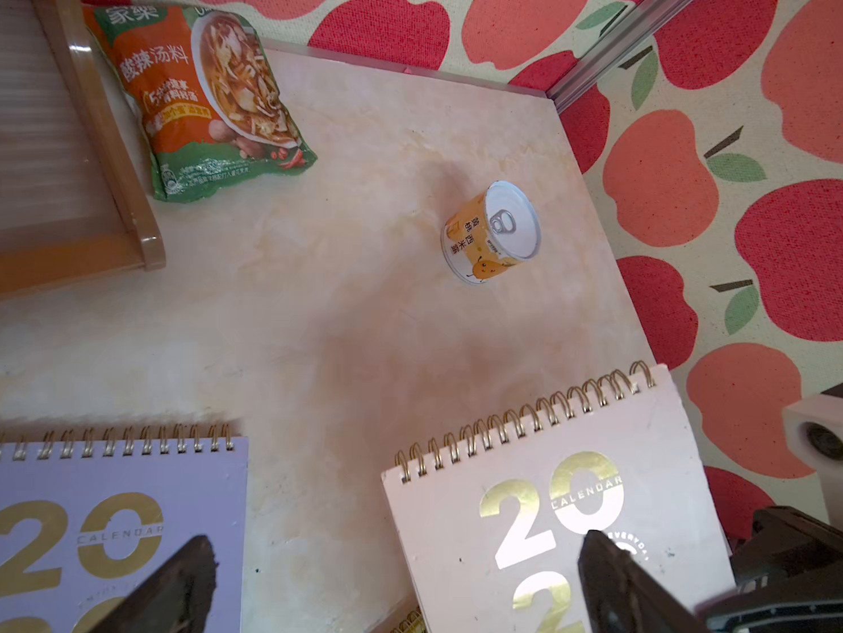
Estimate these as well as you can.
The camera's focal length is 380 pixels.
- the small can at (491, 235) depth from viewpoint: 0.337 m
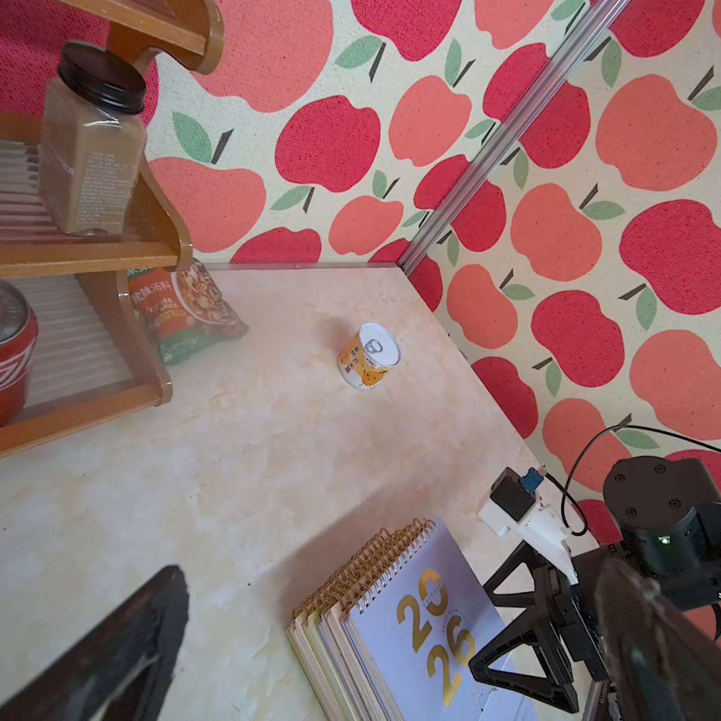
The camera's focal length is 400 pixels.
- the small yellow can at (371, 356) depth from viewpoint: 0.562 m
